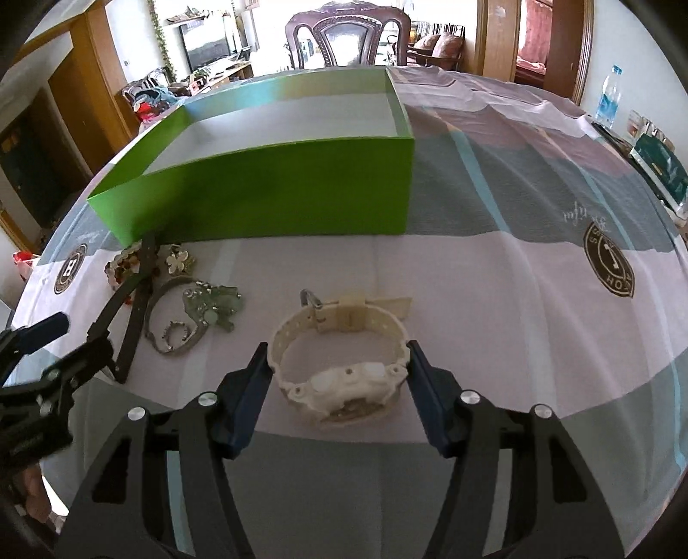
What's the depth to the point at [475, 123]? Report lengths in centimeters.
28 cm.
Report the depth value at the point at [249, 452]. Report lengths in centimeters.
The depth is 11 cm.
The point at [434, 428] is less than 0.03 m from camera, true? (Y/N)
N
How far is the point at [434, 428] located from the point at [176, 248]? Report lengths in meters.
My estimate is 0.20 m.
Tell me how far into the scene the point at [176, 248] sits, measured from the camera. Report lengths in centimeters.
Roughly 18 cm.
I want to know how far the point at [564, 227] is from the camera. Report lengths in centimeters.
17 cm, roughly.
